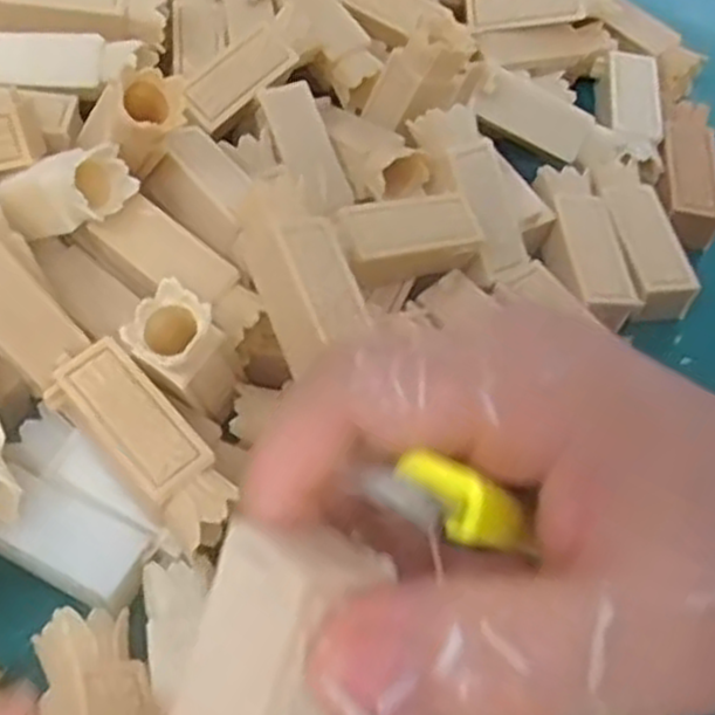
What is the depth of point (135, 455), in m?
0.236
